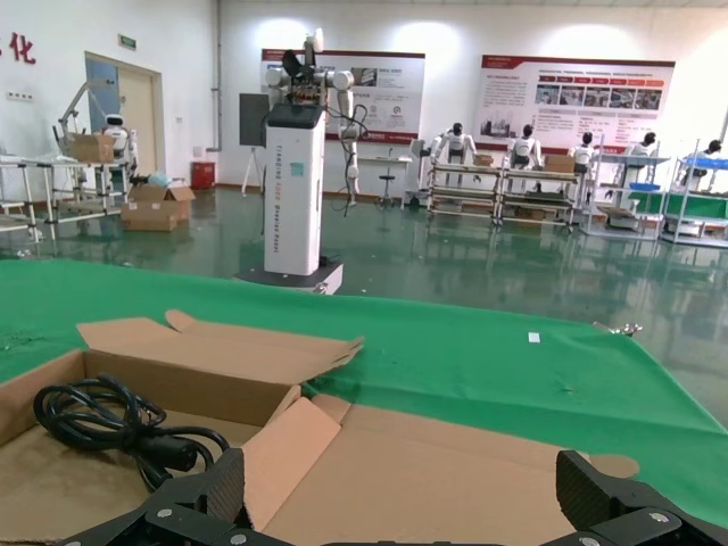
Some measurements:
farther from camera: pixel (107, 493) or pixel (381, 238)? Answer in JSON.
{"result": "pixel (381, 238)"}
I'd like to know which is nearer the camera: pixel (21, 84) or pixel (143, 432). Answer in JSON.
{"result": "pixel (143, 432)"}
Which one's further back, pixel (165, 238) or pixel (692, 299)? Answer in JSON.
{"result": "pixel (165, 238)"}
